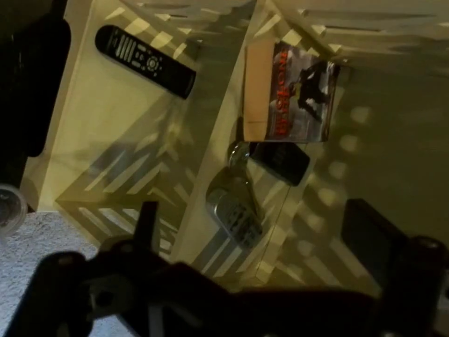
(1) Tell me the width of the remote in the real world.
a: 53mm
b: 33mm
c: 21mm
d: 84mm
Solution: a
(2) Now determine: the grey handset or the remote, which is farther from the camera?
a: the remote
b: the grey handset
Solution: a
